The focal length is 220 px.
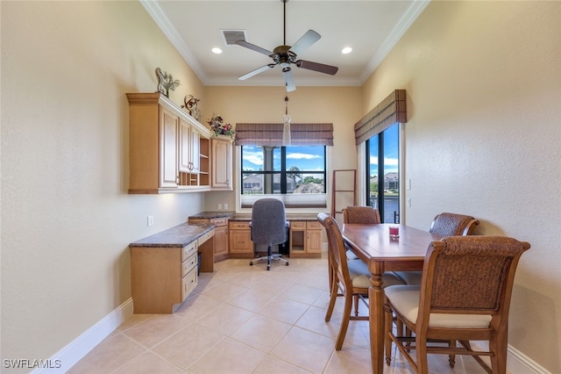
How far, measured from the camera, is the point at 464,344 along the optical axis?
1591 millimetres

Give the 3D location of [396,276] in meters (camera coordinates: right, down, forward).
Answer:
(1.02, 0.79, 1.98)

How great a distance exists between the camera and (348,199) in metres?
4.67

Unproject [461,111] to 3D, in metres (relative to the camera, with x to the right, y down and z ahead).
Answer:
(1.62, -0.68, 2.02)

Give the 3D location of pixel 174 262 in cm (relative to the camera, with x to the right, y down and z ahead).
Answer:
(-108, 77, 231)

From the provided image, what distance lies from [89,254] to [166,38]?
2853 millimetres

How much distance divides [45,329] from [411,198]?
3.49m

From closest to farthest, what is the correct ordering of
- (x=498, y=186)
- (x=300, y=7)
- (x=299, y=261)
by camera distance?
1. (x=498, y=186)
2. (x=300, y=7)
3. (x=299, y=261)

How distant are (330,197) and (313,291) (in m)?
2.20

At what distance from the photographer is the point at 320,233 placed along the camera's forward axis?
13.7 ft

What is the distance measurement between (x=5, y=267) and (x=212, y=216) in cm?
270

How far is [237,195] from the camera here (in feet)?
15.3

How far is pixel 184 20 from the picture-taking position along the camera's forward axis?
293 cm

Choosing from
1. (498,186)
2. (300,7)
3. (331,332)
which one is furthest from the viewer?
(300,7)

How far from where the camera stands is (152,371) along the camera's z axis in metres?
1.60

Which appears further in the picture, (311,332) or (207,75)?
(207,75)

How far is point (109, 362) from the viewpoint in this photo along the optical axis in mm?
1683

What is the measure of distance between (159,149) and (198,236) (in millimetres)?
1106

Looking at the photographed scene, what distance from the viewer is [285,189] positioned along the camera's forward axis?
4.77m

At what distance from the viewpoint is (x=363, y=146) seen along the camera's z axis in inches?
174

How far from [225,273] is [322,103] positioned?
145 inches

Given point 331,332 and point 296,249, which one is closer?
point 331,332

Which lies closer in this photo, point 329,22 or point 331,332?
point 331,332
